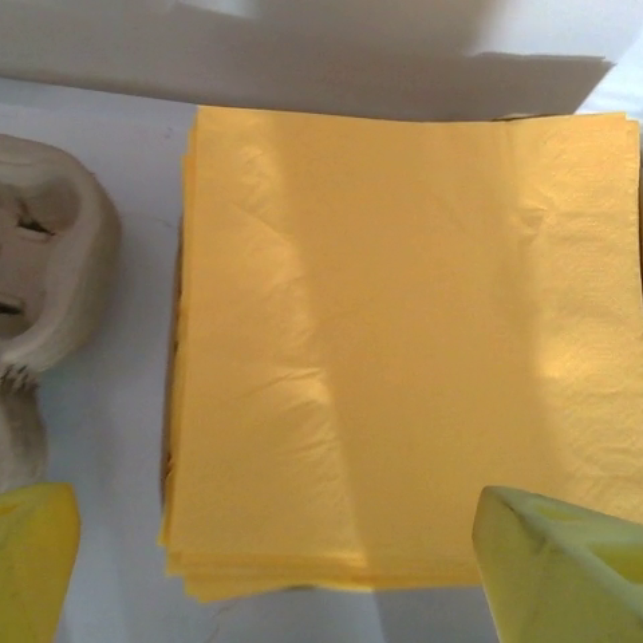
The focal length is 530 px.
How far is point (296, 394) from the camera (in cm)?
22.9
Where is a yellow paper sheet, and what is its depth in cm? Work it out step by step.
Pixel: (411, 328)
Edge pixels: (414, 584), (423, 125)
Size in the image = sqrt((423 - 414)**2 + (584 - 125)**2) = 459 px
True size ~ 20.4 cm
Distance = focal length * true size / size in the image = 530 * 20.4 / 459 = 23.6 cm
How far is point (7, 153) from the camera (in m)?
0.243
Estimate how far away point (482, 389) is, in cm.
22.7
